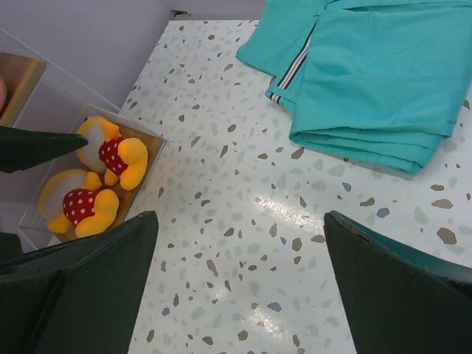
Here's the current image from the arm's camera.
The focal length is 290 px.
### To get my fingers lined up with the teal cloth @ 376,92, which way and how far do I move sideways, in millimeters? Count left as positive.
-175

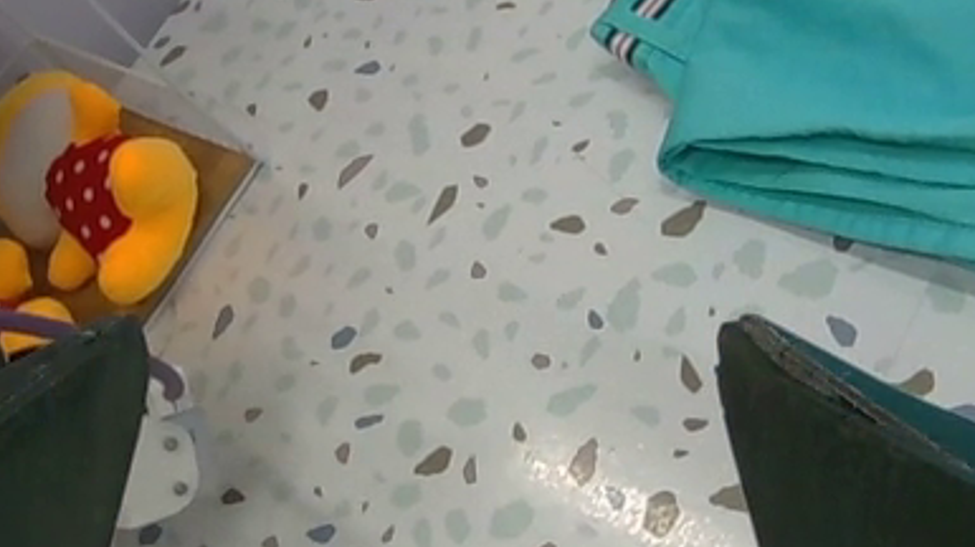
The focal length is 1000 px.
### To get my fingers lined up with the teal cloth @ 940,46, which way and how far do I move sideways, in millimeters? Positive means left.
-206

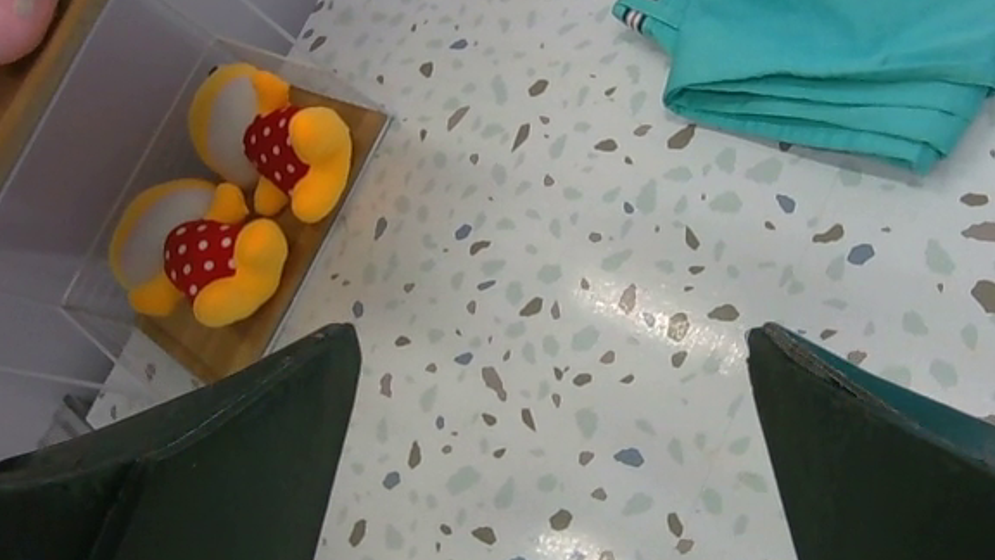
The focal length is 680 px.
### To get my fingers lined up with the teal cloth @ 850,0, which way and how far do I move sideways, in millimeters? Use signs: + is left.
-181

